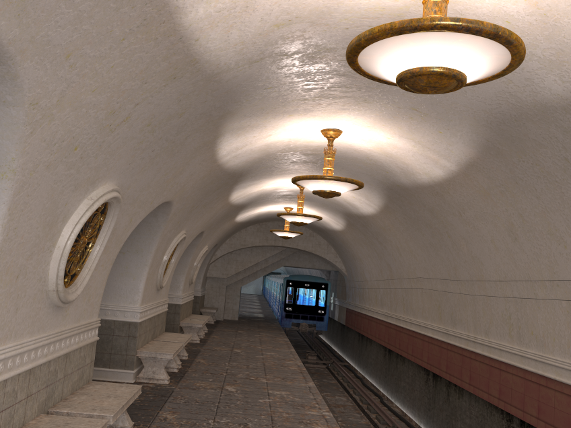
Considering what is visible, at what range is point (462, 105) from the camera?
6.20 metres

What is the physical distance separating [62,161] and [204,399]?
225 inches

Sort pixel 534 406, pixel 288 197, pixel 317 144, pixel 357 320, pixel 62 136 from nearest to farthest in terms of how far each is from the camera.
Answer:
pixel 62 136
pixel 534 406
pixel 317 144
pixel 288 197
pixel 357 320

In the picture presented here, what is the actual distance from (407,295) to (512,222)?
22.6ft

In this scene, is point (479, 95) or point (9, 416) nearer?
point (9, 416)

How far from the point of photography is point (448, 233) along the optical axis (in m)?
10.1

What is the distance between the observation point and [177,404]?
27.7 ft

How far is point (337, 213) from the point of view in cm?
1625

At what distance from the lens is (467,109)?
245 inches

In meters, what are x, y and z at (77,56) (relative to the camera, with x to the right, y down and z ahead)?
(-1.17, -0.89, 3.33)

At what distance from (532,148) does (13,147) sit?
489 centimetres

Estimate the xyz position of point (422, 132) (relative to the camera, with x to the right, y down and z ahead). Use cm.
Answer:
(170, -102, 746)

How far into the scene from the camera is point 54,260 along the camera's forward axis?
4978mm

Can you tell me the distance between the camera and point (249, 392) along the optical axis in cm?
976

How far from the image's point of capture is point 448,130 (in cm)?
702

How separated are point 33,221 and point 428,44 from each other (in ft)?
9.71

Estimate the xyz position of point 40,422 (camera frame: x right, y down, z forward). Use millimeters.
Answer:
(-2079, 1776, 5018)

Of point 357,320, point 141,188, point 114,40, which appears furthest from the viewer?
point 357,320

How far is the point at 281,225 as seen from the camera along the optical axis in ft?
74.4

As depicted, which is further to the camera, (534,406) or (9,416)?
(534,406)

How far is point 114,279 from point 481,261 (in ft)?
19.3

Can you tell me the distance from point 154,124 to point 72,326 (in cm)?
229
